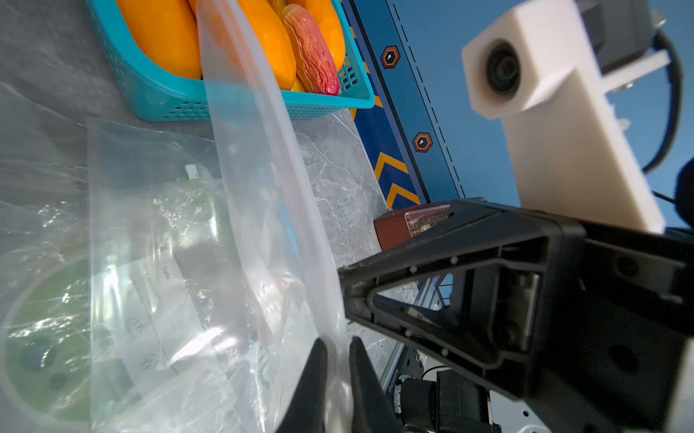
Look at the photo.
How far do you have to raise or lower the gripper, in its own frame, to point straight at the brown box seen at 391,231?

down: 168 mm

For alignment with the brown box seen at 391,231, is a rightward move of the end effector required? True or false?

true

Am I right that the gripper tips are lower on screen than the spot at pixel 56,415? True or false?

false

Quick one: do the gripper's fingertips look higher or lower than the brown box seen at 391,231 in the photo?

lower

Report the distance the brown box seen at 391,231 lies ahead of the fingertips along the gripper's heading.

361 mm

